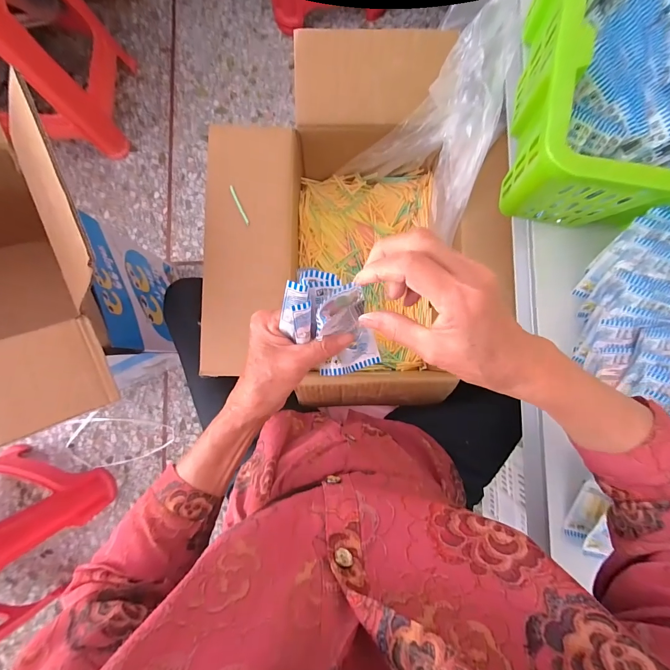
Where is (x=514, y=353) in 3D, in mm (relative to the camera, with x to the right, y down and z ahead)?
(117, 12, 222)

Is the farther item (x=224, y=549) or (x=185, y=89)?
(x=185, y=89)

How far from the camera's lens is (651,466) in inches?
9.84

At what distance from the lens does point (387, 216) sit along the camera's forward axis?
707 mm

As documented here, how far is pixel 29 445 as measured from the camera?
3.397 feet

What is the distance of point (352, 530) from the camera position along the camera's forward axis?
265 millimetres

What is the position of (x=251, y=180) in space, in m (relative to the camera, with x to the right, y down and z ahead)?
(-0.125, -0.233, 0.509)

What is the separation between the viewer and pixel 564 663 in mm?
183

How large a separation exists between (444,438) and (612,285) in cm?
33.2

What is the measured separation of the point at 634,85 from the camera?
1.135ft

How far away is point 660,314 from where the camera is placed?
1.255 feet

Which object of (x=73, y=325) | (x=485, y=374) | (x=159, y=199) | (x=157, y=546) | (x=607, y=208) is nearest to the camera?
(x=485, y=374)

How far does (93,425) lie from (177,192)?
79.8 cm

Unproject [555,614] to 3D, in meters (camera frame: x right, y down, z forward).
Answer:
(0.129, 0.163, 0.198)

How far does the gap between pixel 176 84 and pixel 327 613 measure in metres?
1.495

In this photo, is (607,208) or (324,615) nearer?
(324,615)

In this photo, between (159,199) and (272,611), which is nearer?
(272,611)

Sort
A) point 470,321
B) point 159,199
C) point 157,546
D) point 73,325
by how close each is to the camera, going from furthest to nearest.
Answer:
point 159,199 → point 73,325 → point 157,546 → point 470,321

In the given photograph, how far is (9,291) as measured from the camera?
632 millimetres

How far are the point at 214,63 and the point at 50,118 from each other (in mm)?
560

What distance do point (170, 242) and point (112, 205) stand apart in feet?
0.730

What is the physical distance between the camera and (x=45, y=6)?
0.974 m

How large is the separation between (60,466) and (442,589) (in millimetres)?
1255
